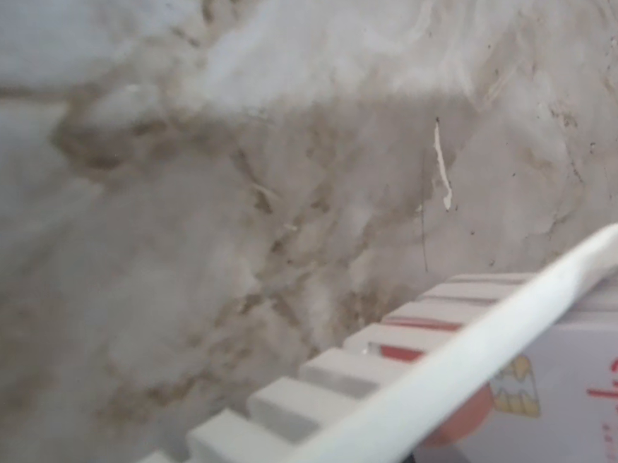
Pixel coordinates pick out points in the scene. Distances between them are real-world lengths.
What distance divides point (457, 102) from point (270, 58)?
47 mm

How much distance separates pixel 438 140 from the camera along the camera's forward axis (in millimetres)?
107

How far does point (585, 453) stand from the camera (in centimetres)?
6.9

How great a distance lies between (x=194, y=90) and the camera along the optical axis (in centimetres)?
8.1

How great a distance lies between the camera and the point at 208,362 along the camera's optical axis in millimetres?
82

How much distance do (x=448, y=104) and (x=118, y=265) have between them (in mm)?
74

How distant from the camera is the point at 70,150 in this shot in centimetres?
7.4

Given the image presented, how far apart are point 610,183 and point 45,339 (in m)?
0.16

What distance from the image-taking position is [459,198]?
110mm

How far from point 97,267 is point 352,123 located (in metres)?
0.05

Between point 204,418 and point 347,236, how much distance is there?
3.8 centimetres

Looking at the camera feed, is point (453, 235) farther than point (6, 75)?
Yes

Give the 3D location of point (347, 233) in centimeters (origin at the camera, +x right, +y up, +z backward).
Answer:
(0.8, -0.1, -9.5)

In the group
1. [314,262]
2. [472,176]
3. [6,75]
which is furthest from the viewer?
[472,176]

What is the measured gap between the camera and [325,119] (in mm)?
93

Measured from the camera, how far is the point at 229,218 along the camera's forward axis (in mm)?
84

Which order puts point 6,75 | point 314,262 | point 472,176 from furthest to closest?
point 472,176 → point 314,262 → point 6,75

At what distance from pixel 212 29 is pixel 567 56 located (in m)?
0.11

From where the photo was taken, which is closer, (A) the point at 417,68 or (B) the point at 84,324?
(B) the point at 84,324

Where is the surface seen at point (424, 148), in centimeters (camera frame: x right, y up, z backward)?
(2.6, 1.7, -10.5)

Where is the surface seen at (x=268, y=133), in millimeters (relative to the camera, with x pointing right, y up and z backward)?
(-6, 15, -87)

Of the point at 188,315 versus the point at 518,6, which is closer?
the point at 188,315

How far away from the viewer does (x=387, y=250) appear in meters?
0.10
